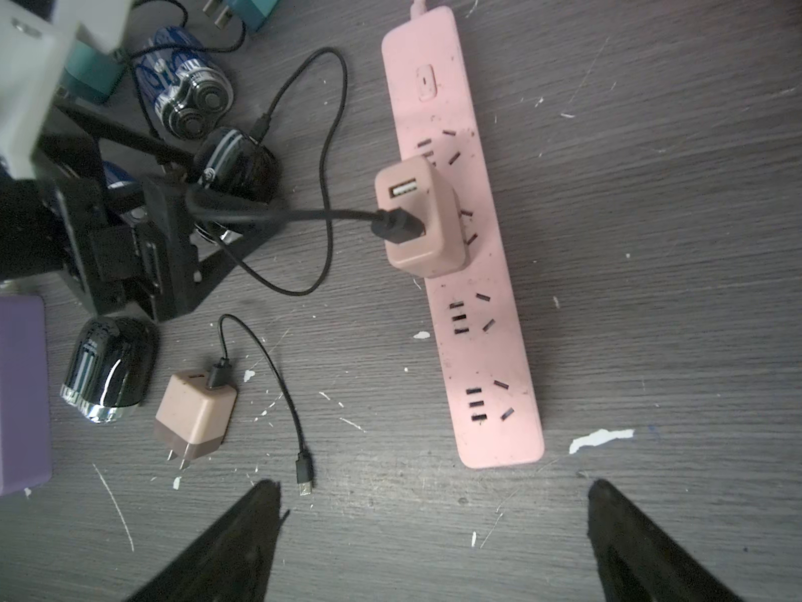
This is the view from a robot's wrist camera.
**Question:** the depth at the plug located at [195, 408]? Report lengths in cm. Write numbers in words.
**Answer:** twenty-three centimetres

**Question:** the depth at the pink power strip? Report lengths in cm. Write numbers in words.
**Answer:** seventeen centimetres

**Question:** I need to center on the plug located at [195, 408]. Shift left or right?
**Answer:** left

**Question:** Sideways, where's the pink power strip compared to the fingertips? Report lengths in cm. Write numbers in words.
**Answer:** right two centimetres

